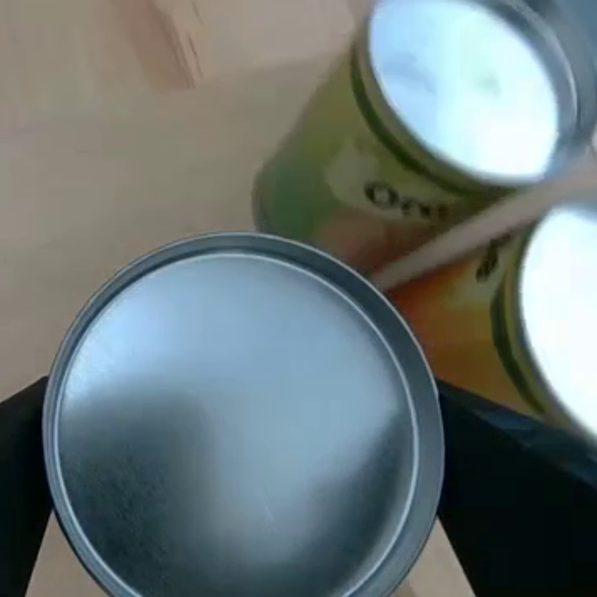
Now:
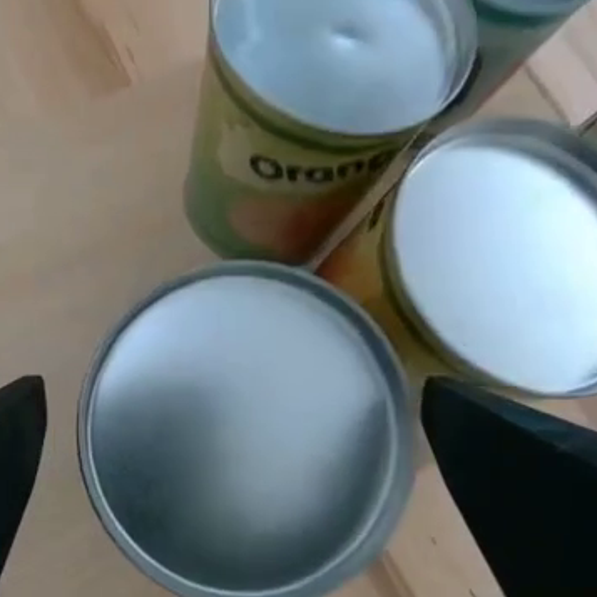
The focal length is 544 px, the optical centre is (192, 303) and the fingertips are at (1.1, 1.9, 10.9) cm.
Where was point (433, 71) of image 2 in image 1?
[549, 132]
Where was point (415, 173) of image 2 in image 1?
[544, 233]
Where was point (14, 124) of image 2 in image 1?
[70, 105]
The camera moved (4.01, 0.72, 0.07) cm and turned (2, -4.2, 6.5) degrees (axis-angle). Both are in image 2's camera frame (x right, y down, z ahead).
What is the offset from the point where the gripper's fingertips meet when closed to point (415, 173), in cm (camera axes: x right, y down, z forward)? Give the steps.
Same point in image 1: (544, 233)
Lens distortion: small
With the camera's turn undone = (544, 233) rotated by (-2, 4.2, -6.5) degrees = (591, 206)
Disparity in x = 591 − 415 = 176 px
Pixels from centre = 591 − 192 = 399 px
Depth = (focal length × move right − pixels from centre × move ahead) / disparity = (544 × 4.01 − 399 × 0.07) / 176 = (2181.44 − 27.93) / 176 = 2153.51 / 176 = 12.2 cm
Right of the camera = (x − centre x) × depth / focal length = (415 − 192) × 12.2 / 544 = 5.0 cm
Down from the camera = (y − centre y) × depth / focal length = (173 − 303) × 12.2 / 544 = -2.9 cm
Offset = (right, down, depth) − fingertips = (5.0, -2.9, 12.2) − (1.1, 1.9, 10.9) = (3.9, -4.8, 1.3) cm
Would closing now pinch that exact spot? no
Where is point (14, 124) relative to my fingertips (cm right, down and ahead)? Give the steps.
Same point in image 1: (70, 105)
Lens distortion: small
With the camera's turn undone = (70, 105) rotated by (-2, 4.2, -6.5) degrees = (92, 141)
Disparity in x = 92 − 14 = 78 px
Pixels from centre = 92 − 192 = -100 px
Depth = (focal length × move right − pixels from centre × move ahead) / disparity = (544 × 4.01 − (-100) × 0.07) / 78 = (2181.44 − (-7)) / 78 = 2188.44 / 78 = 28.1 cm
Right of the camera = (x − centre x) × depth / focal length = (14 − 192) × 28.1 / 544 = -9.2 cm
Down from the camera = (y − centre y) × depth / focal length = (124 − 303) × 28.1 / 544 = -9.2 cm
Offset = (right, down, depth) − fingertips = (-9.2, -9.2, 28.1) − (1.1, 1.9, 10.9) = (-10.3, -11.1, 17.2) cm
Would closing now pinch that exact spot? no
